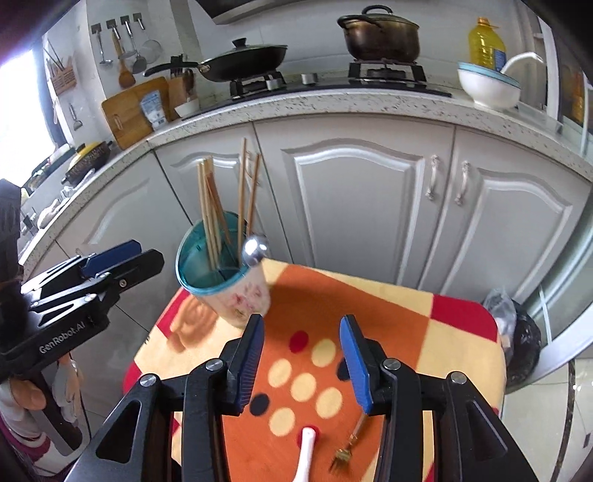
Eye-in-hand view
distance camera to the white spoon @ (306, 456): 0.20 meters
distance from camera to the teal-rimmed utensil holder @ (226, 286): 0.26 meters
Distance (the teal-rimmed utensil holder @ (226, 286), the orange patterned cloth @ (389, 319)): 0.23 meters
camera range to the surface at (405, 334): 0.29 meters
